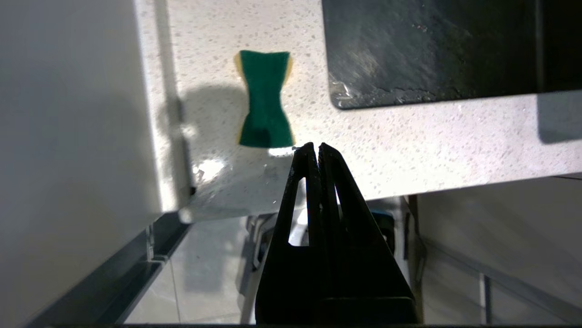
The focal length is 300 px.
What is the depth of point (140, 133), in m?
0.230
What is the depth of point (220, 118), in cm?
30.2
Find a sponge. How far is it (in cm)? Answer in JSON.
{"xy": [263, 67], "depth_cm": 30.5}
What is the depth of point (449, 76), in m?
0.567
